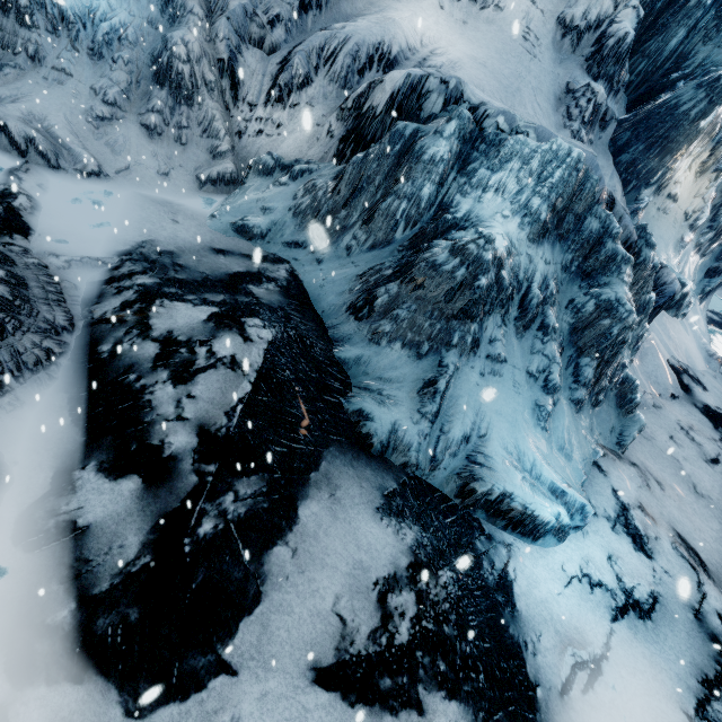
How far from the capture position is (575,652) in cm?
595

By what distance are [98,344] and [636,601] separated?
10.9 m

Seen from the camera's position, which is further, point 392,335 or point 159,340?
point 392,335

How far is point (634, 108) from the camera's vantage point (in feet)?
58.4

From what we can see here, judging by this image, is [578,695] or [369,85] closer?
[578,695]

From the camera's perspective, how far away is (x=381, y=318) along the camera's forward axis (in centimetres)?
800

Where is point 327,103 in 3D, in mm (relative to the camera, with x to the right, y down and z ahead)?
(-1026, -7944, 11125)

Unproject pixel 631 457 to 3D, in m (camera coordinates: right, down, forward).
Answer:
(7.63, 2.72, 10.20)

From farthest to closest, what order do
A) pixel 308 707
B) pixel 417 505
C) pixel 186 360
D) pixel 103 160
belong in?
pixel 103 160, pixel 417 505, pixel 186 360, pixel 308 707

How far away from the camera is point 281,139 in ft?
36.4

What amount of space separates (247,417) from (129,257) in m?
4.97

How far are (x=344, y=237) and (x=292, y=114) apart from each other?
4.88m

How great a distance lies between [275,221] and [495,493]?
338 inches

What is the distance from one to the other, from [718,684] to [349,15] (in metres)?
20.2

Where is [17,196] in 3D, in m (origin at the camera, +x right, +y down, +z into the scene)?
(-7.05, -3.37, 7.41)

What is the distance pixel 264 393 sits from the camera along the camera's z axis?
5.66m

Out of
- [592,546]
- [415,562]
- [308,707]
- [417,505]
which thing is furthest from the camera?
[592,546]

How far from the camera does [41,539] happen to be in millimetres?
4273

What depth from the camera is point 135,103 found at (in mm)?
9867

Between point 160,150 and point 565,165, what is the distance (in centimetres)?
1067

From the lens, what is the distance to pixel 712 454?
39.8ft

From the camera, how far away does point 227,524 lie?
455 centimetres

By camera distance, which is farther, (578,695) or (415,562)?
(578,695)
